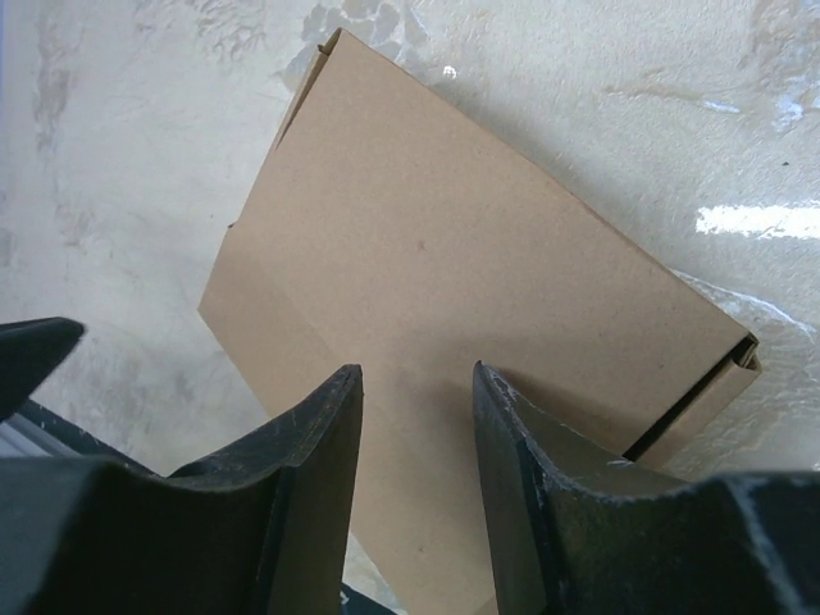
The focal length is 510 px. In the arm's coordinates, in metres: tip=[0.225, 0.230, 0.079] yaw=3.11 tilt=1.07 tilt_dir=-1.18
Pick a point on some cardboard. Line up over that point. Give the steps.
Cardboard: pixel (400, 244)
Where the gripper would land: (441, 373)
Offset right in the picture ≈ -0.014 m
Offset up in the picture ≈ 0.043 m
Picture right, in the arm's axes = (cos(yaw), sin(yaw)) = (cos(3.11), sin(3.11)) = (-1.000, 0.032)
Picture up, in the arm's axes = (-sin(yaw), cos(yaw)) = (-0.032, -1.000)
Move = offset right × picture right + offset up × picture up = -0.014 × (-1.000, 0.032) + 0.043 × (-0.032, -1.000) = (0.013, -0.043) m
New position = tip + move = (0.225, 0.230) + (0.013, -0.043) = (0.238, 0.187) m
Distance to move = √(0.013² + (-0.043)²) = 0.045 m
Lined up to begin with (within 0.02 m)? 0.045 ≥ 0.02, so no
